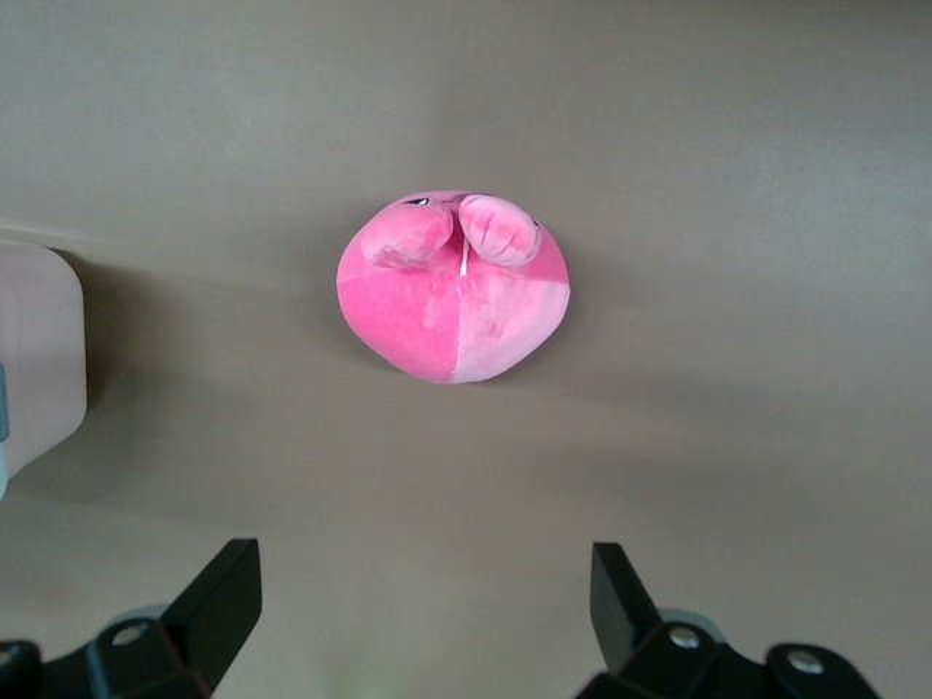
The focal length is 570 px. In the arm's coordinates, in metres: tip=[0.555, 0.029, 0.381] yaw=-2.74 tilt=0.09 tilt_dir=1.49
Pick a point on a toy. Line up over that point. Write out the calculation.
Toy: at (455, 283)
Where the gripper would land: (465, 365)
Offset right in the picture ~ -0.005 m
Offset up in the picture ~ 0.062 m
Picture right, in the arm's axes = (cos(yaw), sin(yaw)) = (cos(-2.74), sin(-2.74)) = (-0.920, -0.391)
Picture up, in the arm's axes = (-sin(yaw), cos(yaw)) = (0.391, -0.920)
Move = offset right * picture right + offset up * picture up = -0.005 * (-0.920, -0.391) + 0.062 * (0.391, -0.920) = (0.029, -0.055) m
Goal = tip + move = (0.555, 0.029) + (0.029, -0.055) = (0.584, -0.026) m
Distance to move = sqrt(0.029**2 + (-0.055)**2) = 0.062 m
Lined up before moving (within 0.02 m)? 0.062 >= 0.02, so no
